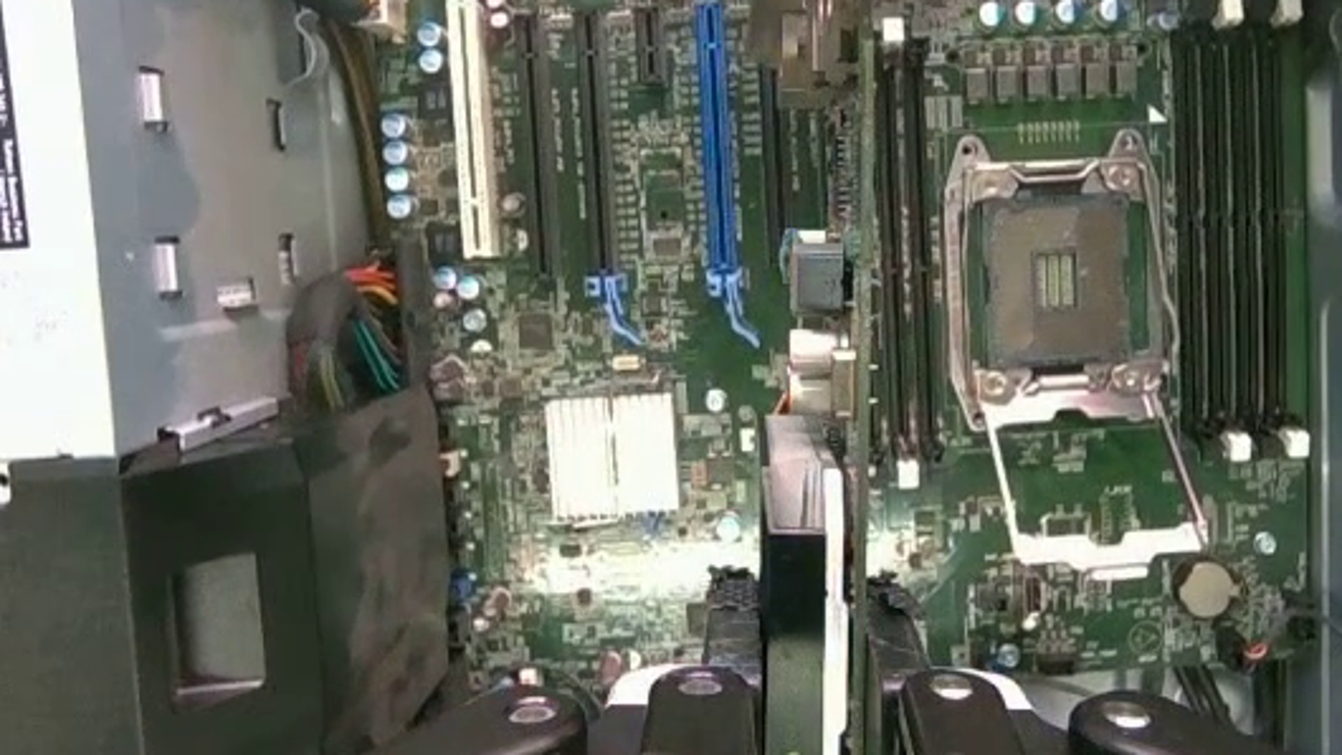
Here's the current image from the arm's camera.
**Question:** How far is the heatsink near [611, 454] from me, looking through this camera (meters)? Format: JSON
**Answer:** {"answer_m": 0.349}

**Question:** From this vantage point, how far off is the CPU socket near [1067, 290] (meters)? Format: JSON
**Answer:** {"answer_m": 0.349}

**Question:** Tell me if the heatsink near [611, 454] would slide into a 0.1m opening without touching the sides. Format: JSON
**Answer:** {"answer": true}

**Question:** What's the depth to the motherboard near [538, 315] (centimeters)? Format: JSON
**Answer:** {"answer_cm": 34.7}

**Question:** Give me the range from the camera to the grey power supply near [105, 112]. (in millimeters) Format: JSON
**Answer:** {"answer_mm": 208}

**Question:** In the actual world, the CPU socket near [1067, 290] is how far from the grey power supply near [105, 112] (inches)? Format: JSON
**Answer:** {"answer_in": 11.2}

